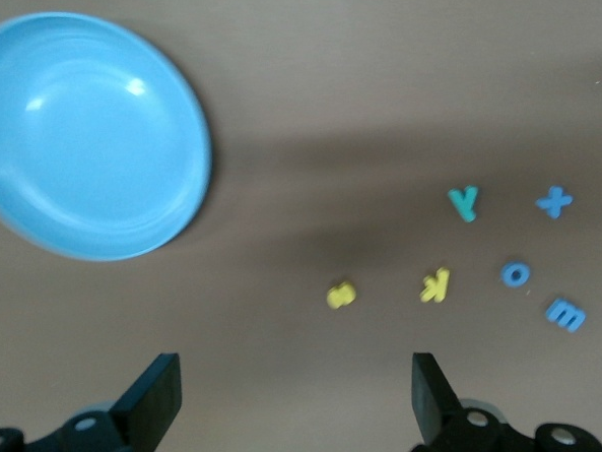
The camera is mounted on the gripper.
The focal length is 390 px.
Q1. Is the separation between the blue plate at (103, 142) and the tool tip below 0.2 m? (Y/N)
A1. N

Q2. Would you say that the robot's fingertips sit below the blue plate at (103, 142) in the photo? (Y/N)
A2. Y

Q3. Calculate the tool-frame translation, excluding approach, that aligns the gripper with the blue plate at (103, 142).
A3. 0.176 m left, 0.107 m up

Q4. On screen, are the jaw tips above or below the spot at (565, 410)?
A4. above

